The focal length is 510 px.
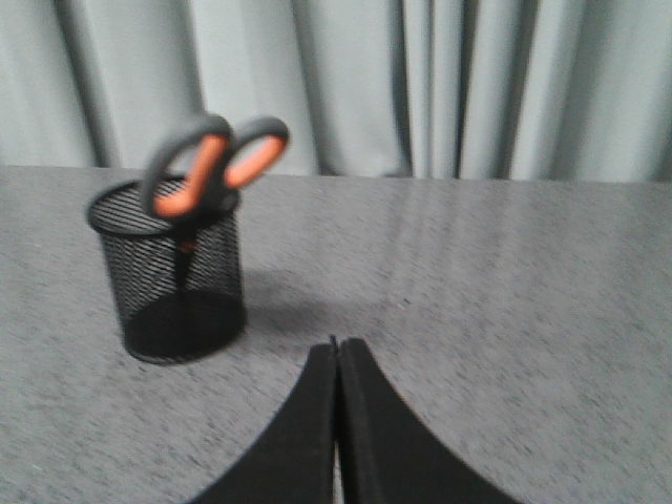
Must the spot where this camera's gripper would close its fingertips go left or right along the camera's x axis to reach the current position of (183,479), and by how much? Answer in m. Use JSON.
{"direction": "left", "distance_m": 0.077}

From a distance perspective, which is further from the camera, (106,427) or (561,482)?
(106,427)

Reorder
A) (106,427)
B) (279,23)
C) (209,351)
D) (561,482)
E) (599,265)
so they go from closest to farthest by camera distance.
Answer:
(561,482), (106,427), (209,351), (599,265), (279,23)

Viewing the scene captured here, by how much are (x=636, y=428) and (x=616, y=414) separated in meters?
0.012

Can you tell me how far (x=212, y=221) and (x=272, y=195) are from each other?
26.8cm

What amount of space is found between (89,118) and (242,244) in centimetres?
33.1

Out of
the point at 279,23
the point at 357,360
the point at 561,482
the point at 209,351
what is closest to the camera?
the point at 357,360

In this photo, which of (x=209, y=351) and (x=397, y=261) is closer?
(x=209, y=351)

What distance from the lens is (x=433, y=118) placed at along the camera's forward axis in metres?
0.578

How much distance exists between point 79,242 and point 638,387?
451mm

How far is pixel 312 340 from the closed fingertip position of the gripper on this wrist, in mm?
227

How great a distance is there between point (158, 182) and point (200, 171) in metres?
0.021

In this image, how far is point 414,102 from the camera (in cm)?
57.3

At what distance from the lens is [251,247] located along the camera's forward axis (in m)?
0.456

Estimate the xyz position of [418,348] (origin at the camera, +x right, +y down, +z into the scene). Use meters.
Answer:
(0.051, 0.069, 0.333)

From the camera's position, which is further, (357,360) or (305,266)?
(305,266)

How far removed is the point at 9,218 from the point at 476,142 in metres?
0.499

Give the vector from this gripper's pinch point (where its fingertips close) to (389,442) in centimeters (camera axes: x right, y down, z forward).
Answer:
(0.6, -0.3, -4.4)

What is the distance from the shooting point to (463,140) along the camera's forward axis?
0.600m

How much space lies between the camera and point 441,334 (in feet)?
1.129

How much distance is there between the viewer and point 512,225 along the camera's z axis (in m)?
0.484

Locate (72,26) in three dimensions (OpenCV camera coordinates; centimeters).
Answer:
(-30.9, -24.8, 60.0)

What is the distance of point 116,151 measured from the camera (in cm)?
66.7

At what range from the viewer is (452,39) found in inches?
21.08

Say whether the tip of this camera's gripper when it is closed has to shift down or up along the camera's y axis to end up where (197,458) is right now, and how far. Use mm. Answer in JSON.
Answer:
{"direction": "down", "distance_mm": 78}

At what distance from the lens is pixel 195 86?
62.4 centimetres

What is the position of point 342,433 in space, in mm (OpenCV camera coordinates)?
(0, 34, 90)
